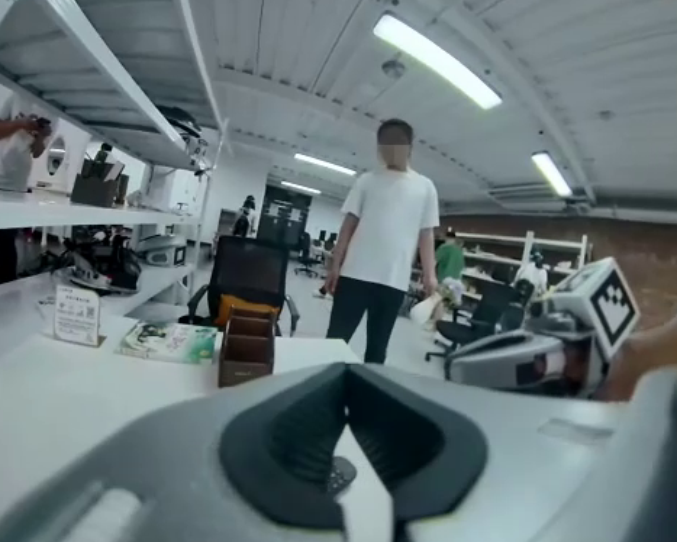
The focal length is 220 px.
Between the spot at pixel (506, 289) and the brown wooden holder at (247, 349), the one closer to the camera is the brown wooden holder at (247, 349).
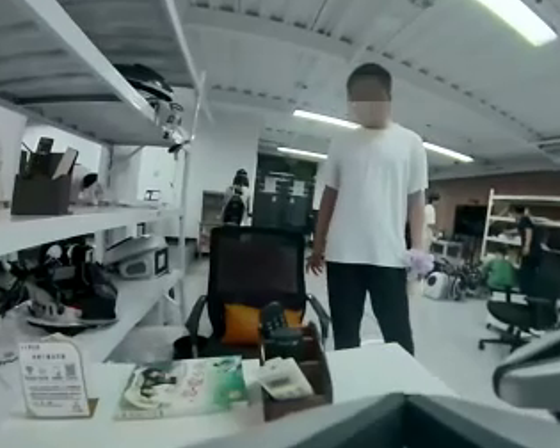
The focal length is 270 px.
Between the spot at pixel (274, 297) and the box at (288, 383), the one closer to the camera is the box at (288, 383).
